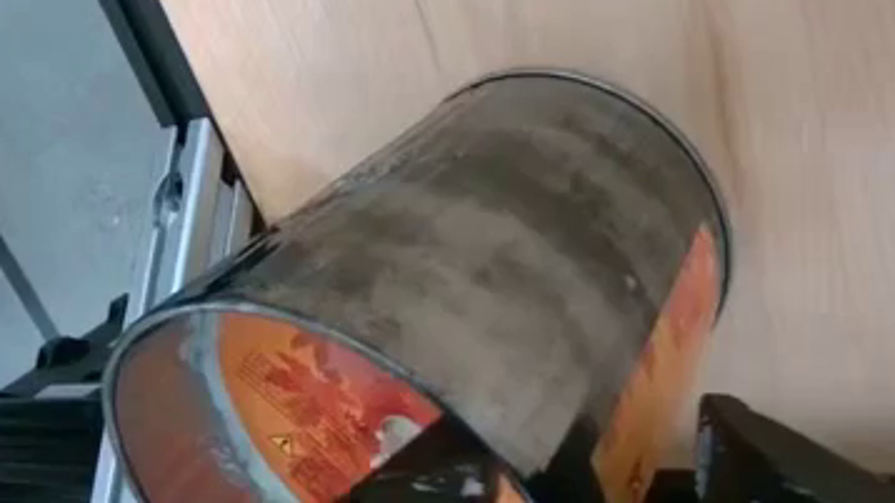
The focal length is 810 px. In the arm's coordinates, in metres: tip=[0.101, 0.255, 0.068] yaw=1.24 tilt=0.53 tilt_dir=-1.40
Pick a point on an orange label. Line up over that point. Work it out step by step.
Orange label: at (656, 389)
Spot straight below the gripper: (594, 429)
Error right in the image ~ 0.002 m
Error up in the image ~ -0.010 m, ignoring height (the point only appears above the landing spot because of the viewpoint)
Image right, in the arm's axes = (cos(yaw), sin(yaw)) = (cos(1.24), sin(1.24)) = (0.325, 0.946)
Image up, in the arm's axes = (-sin(yaw), cos(yaw)) = (-0.946, 0.325)
Move = error right * image right + error up * image up = 0.002 * (0.325, 0.946) + (-0.010) * (-0.946, 0.325) = (0.010, -0.001) m
New position = tip + move = (0.101, 0.255) + (0.010, -0.001) = (0.111, 0.254) m
Length of the move = sqrt(0.010**2 + (-0.001)**2) = 0.010 m
Lined up already (within 0.02 m)? 0.010 < 0.02, so yes
